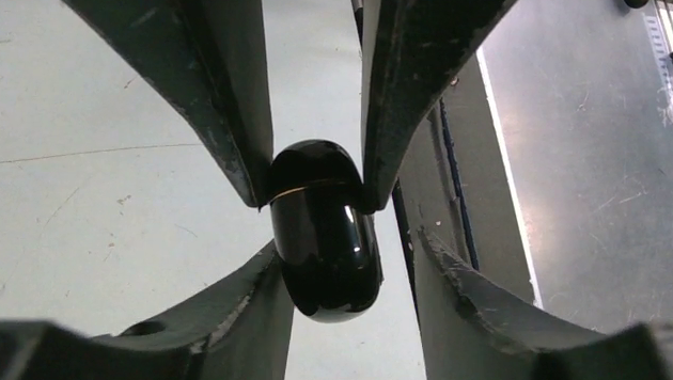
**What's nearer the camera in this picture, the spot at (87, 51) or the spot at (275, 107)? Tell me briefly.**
Going with the spot at (87, 51).

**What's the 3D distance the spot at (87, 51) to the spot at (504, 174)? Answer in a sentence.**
It comes to 332 millimetres.

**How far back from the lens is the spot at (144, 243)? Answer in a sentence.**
The spot at (144, 243) sits about 269 millimetres away.

